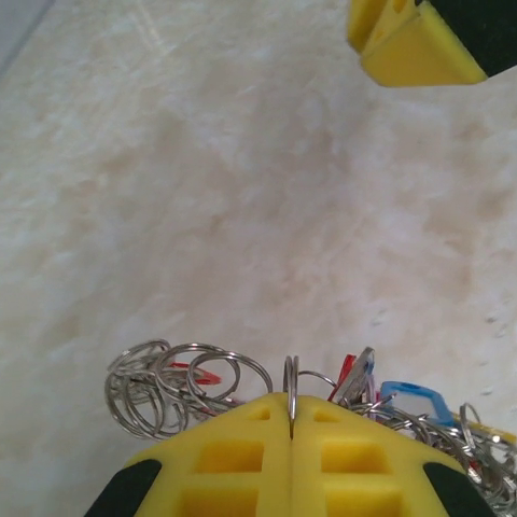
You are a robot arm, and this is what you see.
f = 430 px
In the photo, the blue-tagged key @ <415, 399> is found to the right of the gripper.
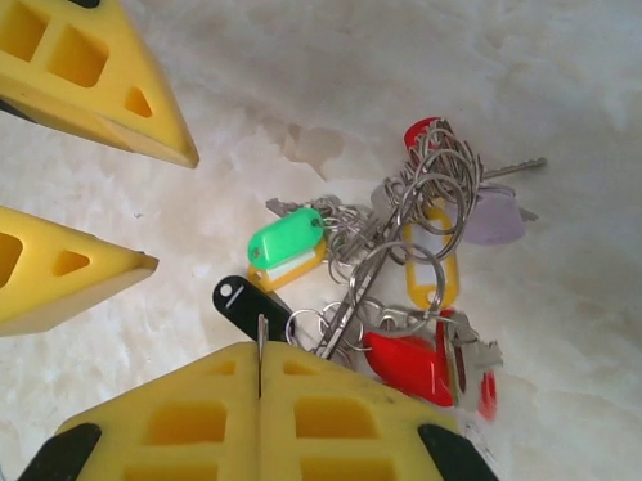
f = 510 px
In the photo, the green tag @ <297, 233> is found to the right of the gripper.
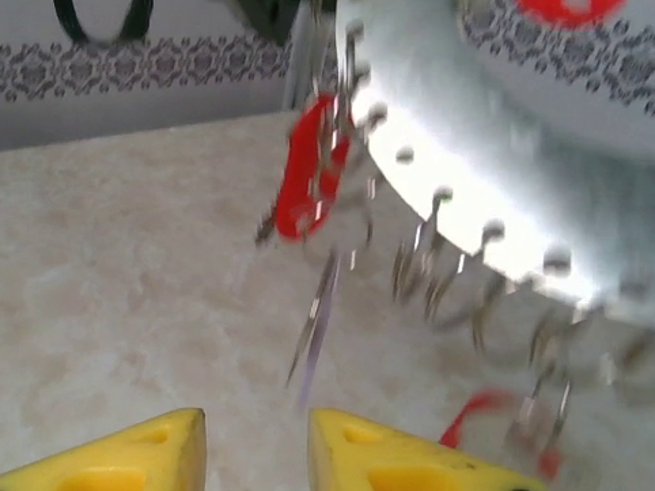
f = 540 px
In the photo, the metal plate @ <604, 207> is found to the right of the gripper.
